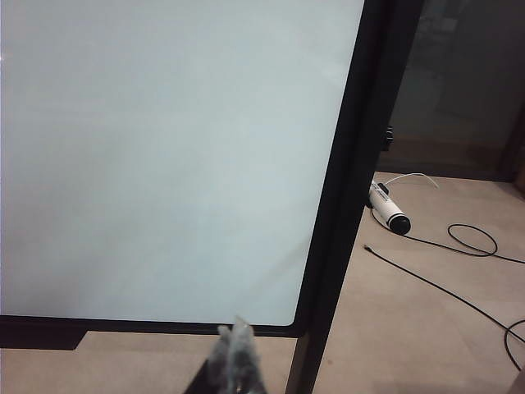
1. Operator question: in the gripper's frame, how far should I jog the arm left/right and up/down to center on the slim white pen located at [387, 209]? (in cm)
The alignment correction needed for the slim white pen located at [387, 209] in the gripper frame is 9.7 centimeters right and 7.6 centimeters down.
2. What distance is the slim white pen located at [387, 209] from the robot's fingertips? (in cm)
Measured from the fingertips, the slim white pen located at [387, 209] is 21.6 centimeters away.
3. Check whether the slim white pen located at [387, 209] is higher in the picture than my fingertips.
Yes.
